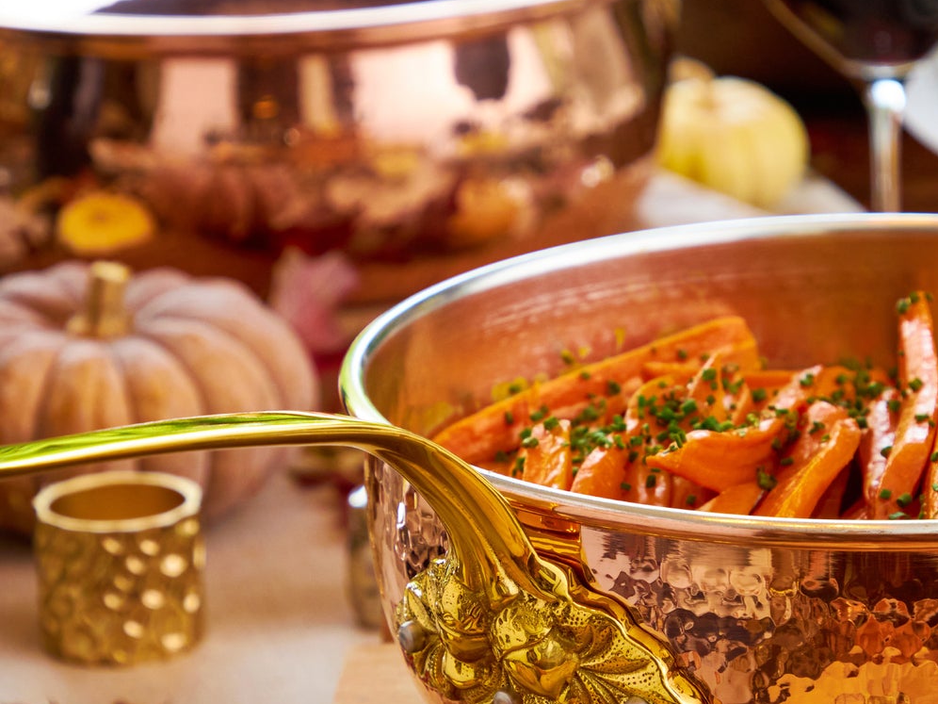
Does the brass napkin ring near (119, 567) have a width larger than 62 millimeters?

no

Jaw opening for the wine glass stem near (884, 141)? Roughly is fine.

10 millimeters

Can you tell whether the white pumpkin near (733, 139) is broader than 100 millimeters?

no

